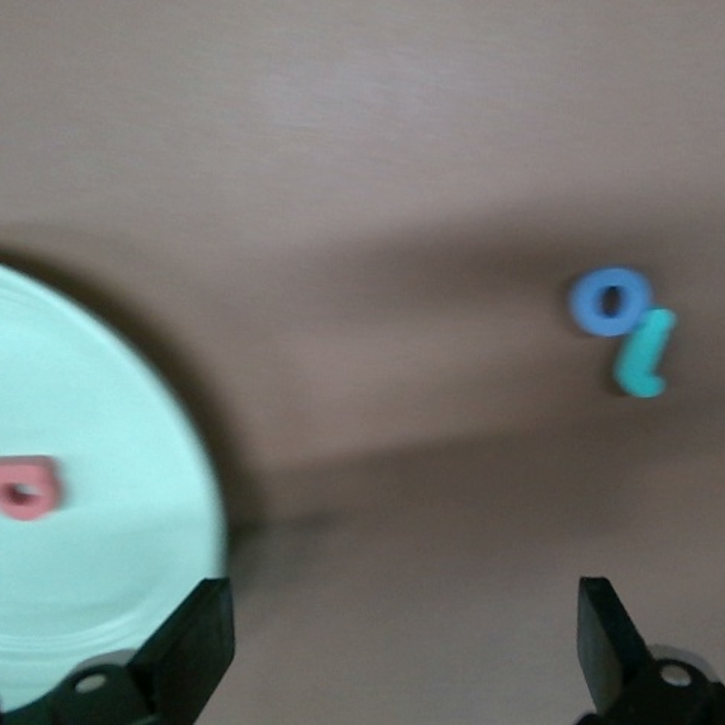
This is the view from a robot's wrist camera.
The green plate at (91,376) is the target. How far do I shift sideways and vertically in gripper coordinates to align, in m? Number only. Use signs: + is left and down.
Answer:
(0.118, -0.055)
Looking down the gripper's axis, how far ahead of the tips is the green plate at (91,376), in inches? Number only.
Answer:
2.0
